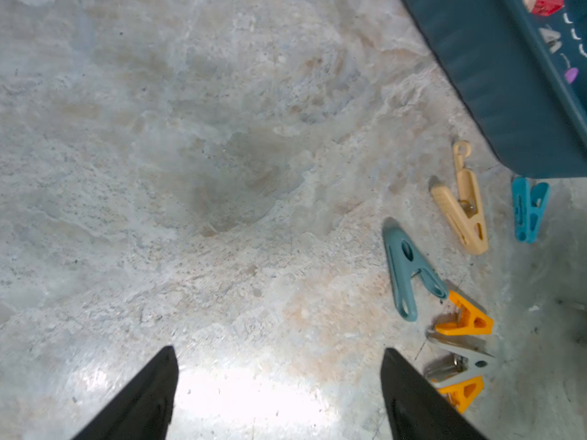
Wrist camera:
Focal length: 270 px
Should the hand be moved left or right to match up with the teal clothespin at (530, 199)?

Right

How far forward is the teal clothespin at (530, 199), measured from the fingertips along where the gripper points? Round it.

13 cm

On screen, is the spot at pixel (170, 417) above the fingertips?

No

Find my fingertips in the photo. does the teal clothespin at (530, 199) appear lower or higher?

Higher

